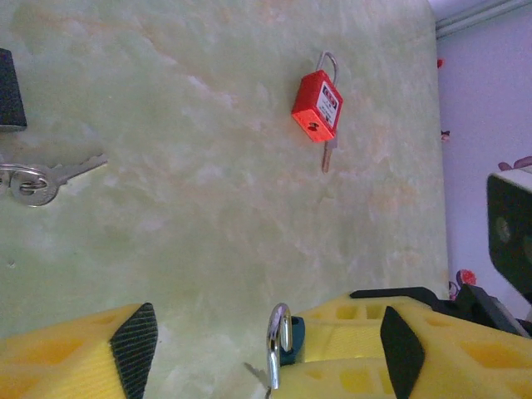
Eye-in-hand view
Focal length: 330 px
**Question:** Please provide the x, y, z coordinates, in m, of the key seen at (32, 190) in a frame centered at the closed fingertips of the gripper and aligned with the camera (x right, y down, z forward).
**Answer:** (-0.093, -0.033, 0.032)

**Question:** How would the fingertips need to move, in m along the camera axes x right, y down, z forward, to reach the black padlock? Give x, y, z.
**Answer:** (-0.092, -0.062, 0.020)

